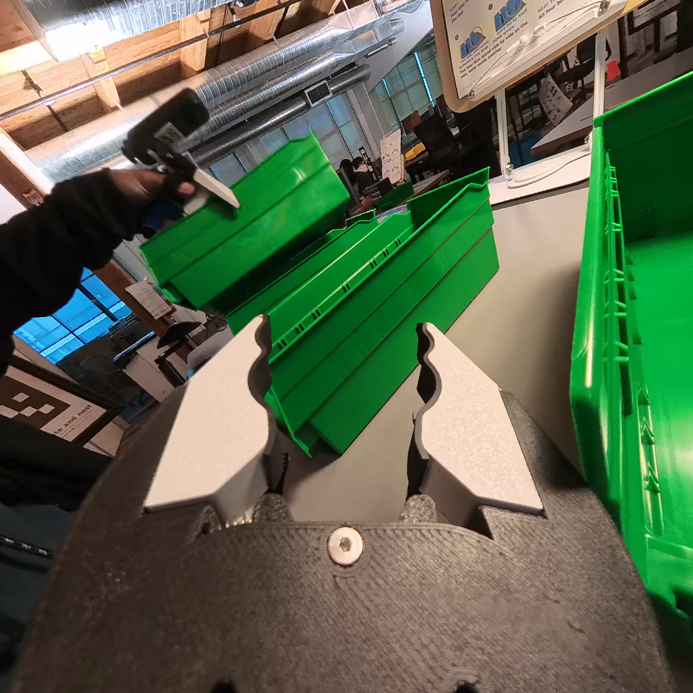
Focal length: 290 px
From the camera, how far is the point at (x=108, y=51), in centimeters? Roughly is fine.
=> 316 centimeters
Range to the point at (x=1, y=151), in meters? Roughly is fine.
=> 2.12 meters
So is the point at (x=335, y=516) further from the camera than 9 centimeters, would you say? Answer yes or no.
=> yes
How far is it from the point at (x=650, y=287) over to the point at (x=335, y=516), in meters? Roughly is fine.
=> 0.26 meters
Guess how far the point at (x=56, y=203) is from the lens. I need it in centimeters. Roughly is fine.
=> 36 centimeters
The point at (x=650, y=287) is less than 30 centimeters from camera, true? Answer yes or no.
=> yes
